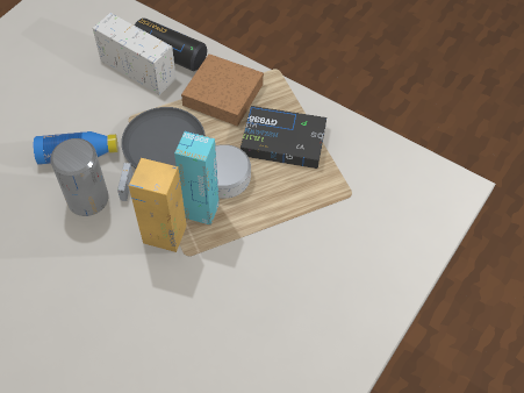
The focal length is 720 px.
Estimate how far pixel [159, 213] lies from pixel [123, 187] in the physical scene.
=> 13.8 centimetres
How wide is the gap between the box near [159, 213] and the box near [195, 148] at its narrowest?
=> 1.2 centimetres
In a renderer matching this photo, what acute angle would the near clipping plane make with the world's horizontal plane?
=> 32 deg
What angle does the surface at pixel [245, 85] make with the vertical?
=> 89 deg
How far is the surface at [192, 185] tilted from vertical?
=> 0 deg
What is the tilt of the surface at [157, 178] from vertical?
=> 90 deg
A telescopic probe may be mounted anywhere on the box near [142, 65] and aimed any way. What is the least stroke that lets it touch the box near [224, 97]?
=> 3.9 centimetres
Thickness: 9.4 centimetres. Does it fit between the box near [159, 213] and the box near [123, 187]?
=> no
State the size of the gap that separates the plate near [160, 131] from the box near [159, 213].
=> 6.9 centimetres
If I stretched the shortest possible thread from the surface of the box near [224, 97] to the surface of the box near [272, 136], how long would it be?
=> 0.9 centimetres
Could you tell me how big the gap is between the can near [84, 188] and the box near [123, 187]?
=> 1.9 centimetres
